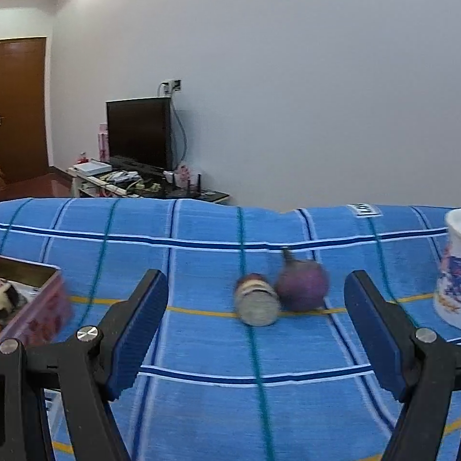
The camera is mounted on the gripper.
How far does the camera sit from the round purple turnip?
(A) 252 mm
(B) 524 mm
A

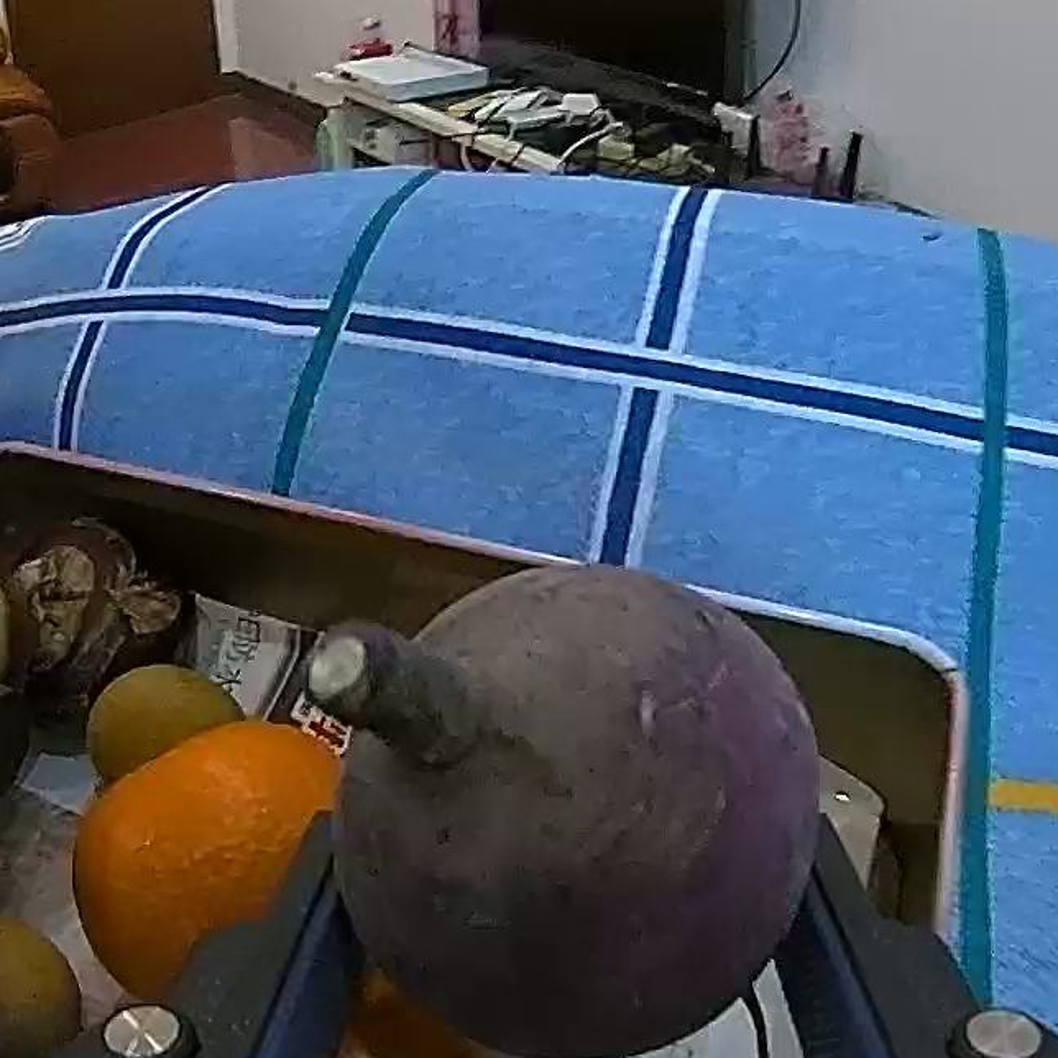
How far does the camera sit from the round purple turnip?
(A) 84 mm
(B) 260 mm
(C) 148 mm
A

